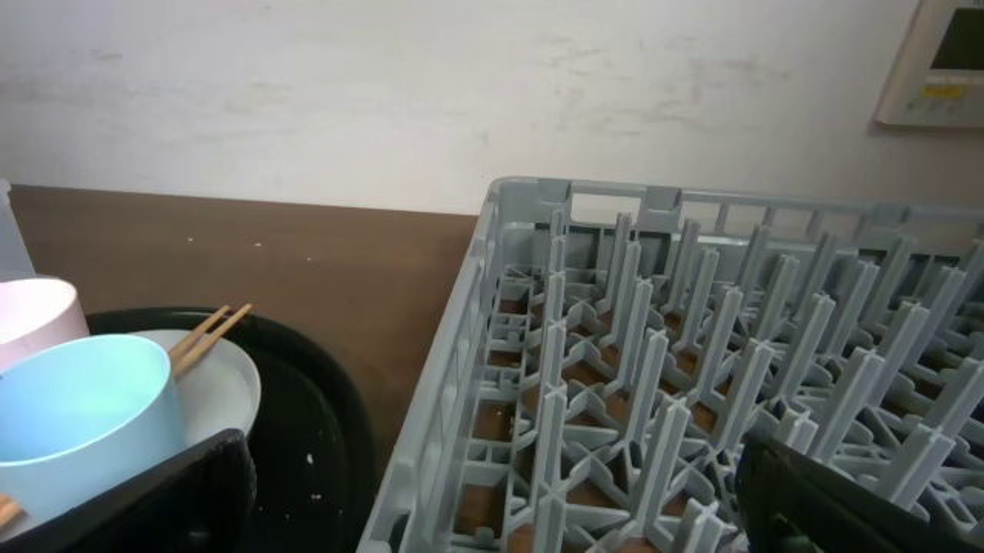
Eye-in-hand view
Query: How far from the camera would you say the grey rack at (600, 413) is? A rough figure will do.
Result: ~315 mm
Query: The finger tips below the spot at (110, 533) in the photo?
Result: no
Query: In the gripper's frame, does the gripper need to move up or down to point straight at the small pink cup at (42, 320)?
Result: down
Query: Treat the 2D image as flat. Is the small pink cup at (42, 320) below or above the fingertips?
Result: above
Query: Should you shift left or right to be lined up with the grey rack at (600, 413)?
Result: right
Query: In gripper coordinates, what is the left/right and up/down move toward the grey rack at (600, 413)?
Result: 70 mm right; 139 mm down
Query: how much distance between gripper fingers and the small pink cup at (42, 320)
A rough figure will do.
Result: ~306 mm
